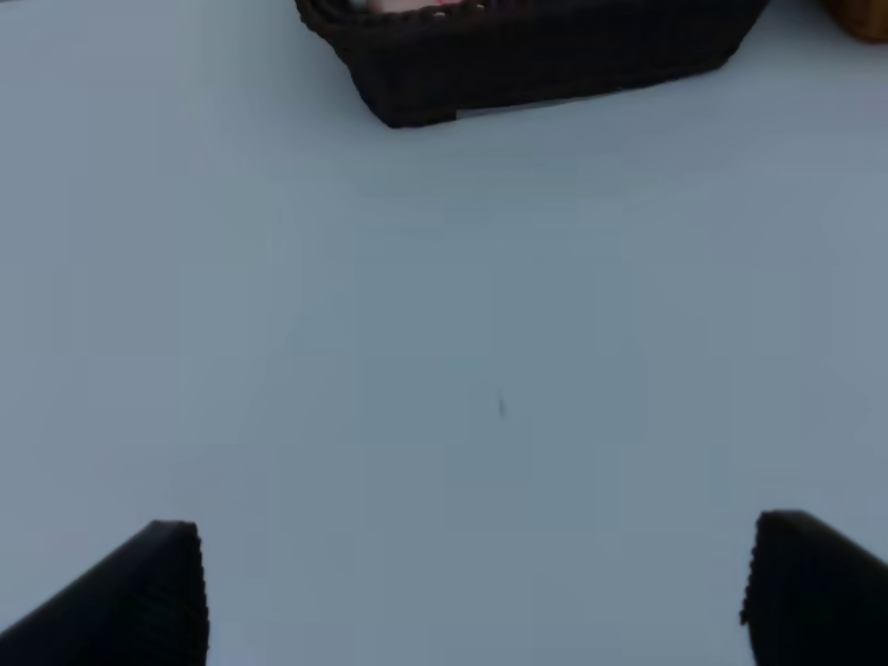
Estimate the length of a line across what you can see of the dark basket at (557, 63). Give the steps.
Real span ≈ 24.1 cm
Opposite edges: (344, 64), (723, 64)
Apparent span = 723 - 344 = 379 px
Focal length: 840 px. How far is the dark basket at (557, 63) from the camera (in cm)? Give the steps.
Depth = focal length · real span / apparent span = 840 · 24.1 / 379 = 53.4 cm
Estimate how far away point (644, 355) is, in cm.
45.8
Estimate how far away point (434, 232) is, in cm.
50.3
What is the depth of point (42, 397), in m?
0.457
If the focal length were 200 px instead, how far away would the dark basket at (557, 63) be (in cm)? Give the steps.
Depth = focal length · real span / apparent span = 200 · 24.1 / 379 = 12.7 cm
